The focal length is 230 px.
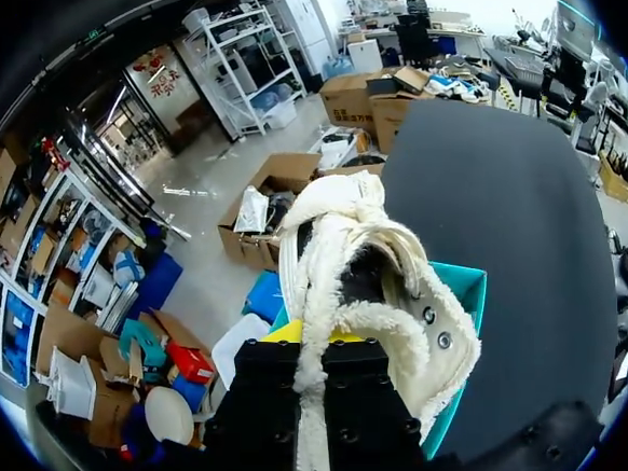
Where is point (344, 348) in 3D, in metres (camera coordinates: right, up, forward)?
(0.012, -0.044, 0.080)

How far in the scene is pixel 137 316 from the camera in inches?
55.20

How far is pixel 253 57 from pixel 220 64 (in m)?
0.452

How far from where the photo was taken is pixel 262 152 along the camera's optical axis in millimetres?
2511

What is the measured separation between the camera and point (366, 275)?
13.1cm

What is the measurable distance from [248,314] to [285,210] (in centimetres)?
61.7

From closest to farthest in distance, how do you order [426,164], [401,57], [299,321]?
[299,321] < [426,164] < [401,57]

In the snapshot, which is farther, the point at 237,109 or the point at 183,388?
the point at 237,109

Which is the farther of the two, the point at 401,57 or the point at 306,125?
the point at 401,57

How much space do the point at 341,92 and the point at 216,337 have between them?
6.692ft

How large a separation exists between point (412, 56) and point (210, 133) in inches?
136.79

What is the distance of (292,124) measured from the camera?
8.917ft

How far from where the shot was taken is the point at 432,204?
1.440 feet

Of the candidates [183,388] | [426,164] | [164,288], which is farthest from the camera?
[164,288]

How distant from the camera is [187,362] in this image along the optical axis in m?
0.959

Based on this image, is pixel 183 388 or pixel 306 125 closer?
pixel 183 388

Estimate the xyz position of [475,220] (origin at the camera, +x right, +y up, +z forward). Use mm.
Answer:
(326, 31, 377)

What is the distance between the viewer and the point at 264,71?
249.6 cm

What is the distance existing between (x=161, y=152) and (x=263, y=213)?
12.001 feet

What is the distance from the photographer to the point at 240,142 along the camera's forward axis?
2.954 meters

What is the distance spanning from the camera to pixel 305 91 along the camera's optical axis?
128.47 inches

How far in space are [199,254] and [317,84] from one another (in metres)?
3.320

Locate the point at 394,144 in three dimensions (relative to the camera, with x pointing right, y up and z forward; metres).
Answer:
(0.232, 0.263, 0.595)
